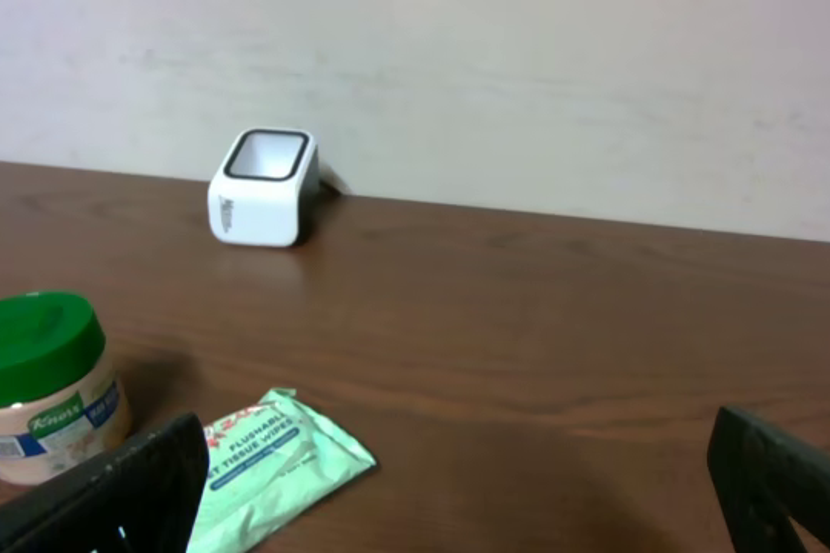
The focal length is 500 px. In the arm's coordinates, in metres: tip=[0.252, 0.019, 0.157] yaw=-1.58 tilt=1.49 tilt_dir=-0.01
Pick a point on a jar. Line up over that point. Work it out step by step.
Jar: at (48, 415)
Going straight down, the gripper lands: below the image
Gap right in the image ≈ -0.189 m
Gap up in the image ≈ 0.105 m
Image right, in the arm's axes = (cos(yaw), sin(yaw)) = (cos(-1.58), sin(-1.58)) = (-0.009, -1.000)
Image up, in the arm's axes = (-sin(yaw), cos(yaw)) = (1.000, -0.009)
Move = gap right · image right + gap up · image up = -0.189 · (-0.009, -1.000) + 0.105 · (1.000, -0.009) = (0.107, 0.188) m
Goal = tip + move = (0.252, 0.019) + (0.107, 0.188) = (0.359, 0.207) m
Distance to move = √(0.107² + 0.188²) = 0.216 m
Lined up to begin with (within 0.02 m)? 0.216 ≥ 0.02, so no
